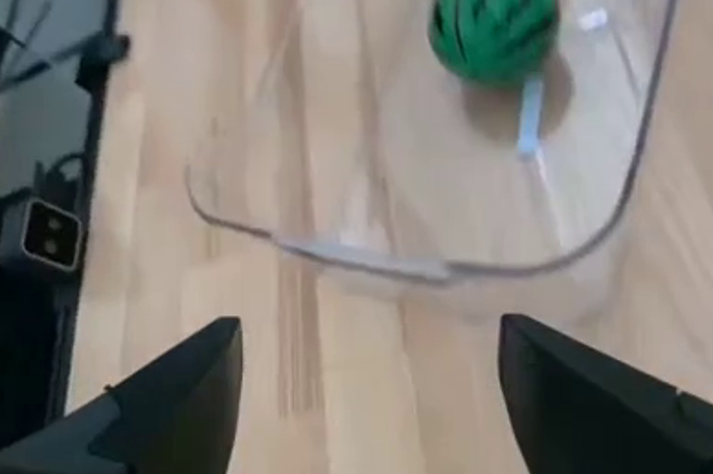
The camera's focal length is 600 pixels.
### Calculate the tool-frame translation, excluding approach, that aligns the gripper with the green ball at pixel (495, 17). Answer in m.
right by 0.074 meters; up by 0.055 meters

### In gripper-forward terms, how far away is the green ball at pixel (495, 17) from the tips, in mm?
198 millimeters

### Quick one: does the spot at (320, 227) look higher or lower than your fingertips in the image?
higher

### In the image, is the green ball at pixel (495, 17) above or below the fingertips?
above

